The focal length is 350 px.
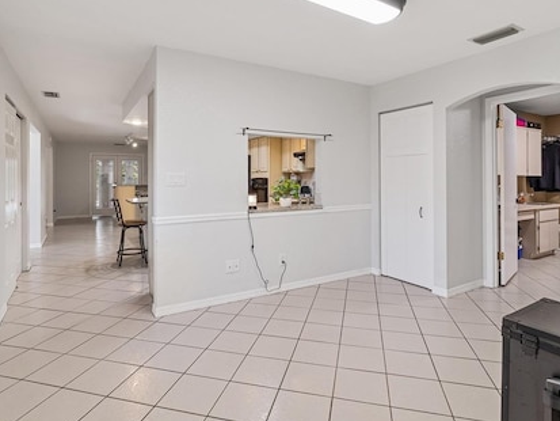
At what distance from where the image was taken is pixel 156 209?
325 cm

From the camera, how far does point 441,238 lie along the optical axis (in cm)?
389

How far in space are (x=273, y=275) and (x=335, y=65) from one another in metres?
2.40

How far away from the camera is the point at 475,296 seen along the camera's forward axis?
3.91 metres

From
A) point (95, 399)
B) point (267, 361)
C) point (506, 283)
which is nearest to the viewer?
point (95, 399)

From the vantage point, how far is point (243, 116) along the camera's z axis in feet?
11.9

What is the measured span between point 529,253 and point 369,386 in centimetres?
478

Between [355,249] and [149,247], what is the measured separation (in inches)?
98.8

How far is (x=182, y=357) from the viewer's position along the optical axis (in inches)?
102

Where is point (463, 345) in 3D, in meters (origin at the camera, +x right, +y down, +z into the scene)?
(1.39, 1.02, 2.77)

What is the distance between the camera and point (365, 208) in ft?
15.2

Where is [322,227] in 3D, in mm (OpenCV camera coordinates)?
(507, 192, 4296)

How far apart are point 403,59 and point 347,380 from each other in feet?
9.91

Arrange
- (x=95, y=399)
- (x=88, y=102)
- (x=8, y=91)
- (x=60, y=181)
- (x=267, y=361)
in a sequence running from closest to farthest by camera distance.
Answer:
(x=95, y=399) → (x=267, y=361) → (x=8, y=91) → (x=88, y=102) → (x=60, y=181)

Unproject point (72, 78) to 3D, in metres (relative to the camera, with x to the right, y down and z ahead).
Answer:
(-2.53, -1.62, 4.18)

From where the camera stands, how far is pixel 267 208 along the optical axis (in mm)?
4023

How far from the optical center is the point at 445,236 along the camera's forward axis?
12.6 feet

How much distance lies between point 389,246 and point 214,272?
2.26m

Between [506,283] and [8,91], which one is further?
[506,283]

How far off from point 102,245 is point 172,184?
14.6 ft

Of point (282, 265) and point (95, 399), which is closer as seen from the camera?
point (95, 399)

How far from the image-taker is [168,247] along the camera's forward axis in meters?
3.32
